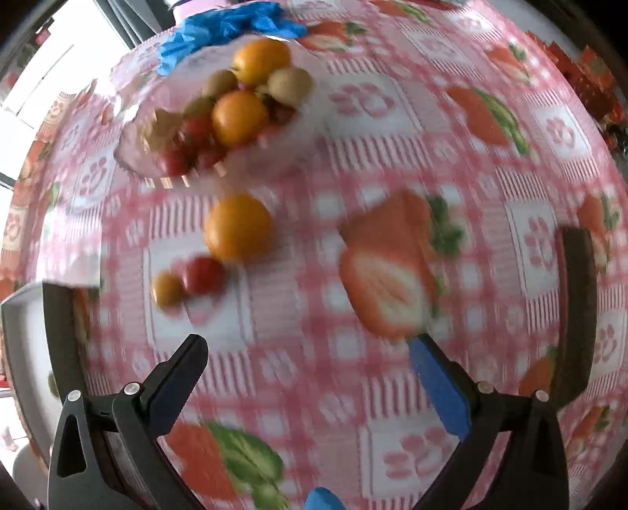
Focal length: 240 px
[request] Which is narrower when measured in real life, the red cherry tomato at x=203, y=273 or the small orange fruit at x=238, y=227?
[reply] the red cherry tomato
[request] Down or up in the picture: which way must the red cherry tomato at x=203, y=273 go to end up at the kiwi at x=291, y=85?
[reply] up
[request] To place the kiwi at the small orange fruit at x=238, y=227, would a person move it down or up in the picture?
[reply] down
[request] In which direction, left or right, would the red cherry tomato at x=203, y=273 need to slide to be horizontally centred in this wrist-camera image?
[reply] right
